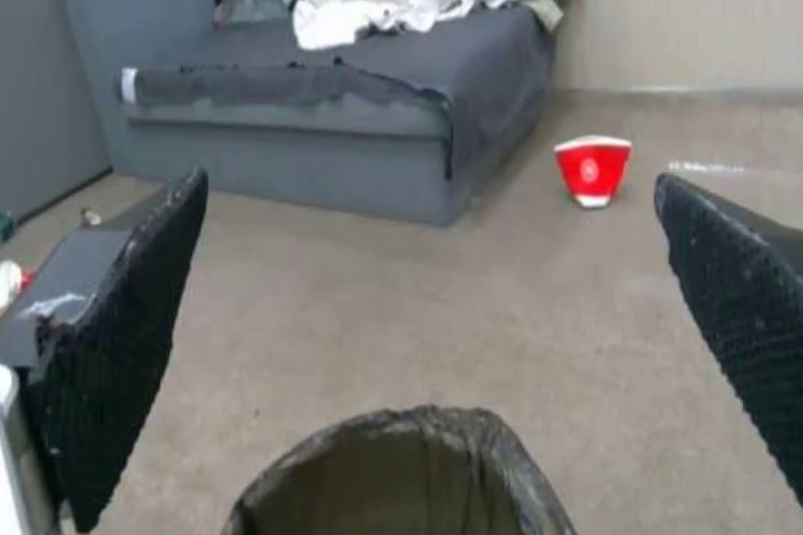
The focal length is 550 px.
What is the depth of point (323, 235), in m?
1.300
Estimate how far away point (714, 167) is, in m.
1.187
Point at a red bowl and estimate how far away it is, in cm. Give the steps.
Location: (590, 160)
Edges: (561, 172), (623, 172)
Span in pixels = 623 - 561 = 62 px
True span ≈ 12.3 cm
Depth = focal length · true span / span in pixels = 550 · 12.3 / 62 = 109.1 cm
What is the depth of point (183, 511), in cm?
77.2
